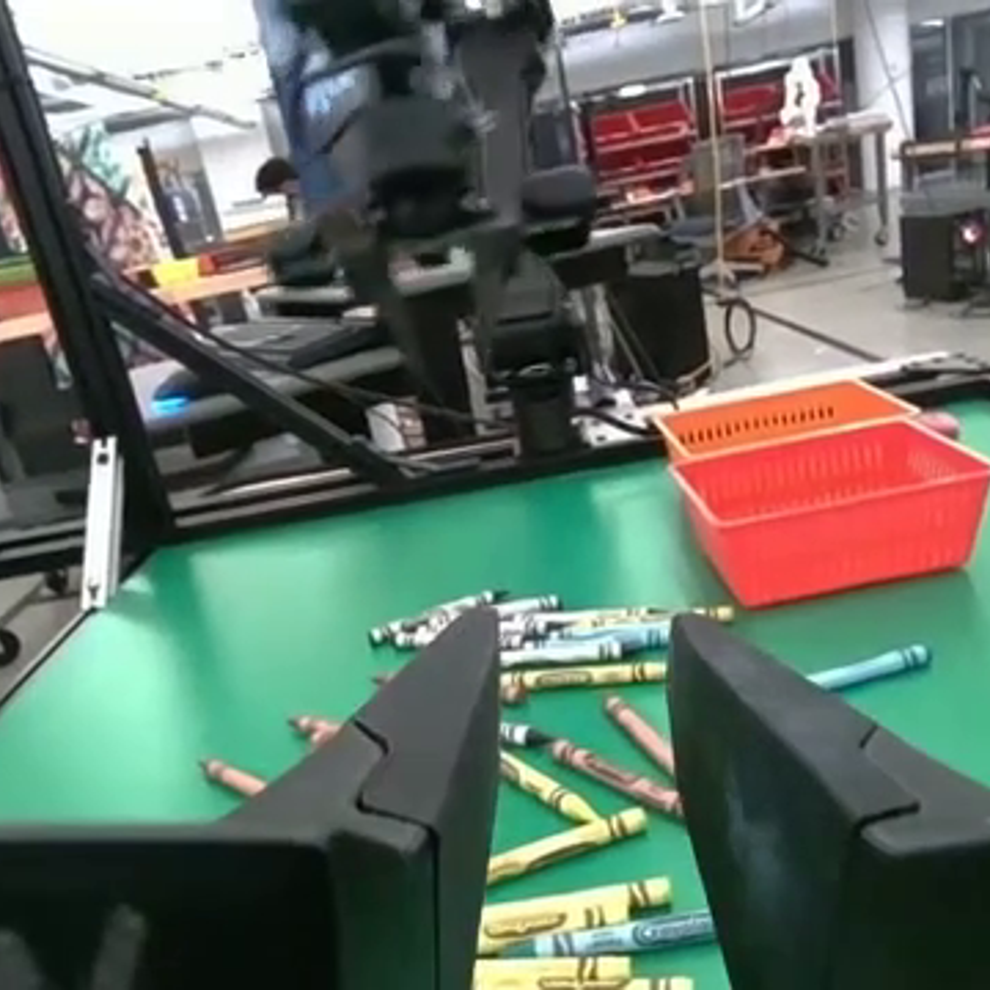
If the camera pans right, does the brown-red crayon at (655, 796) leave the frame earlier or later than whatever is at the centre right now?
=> later
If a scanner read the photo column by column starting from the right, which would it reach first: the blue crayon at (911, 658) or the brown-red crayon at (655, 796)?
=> the blue crayon
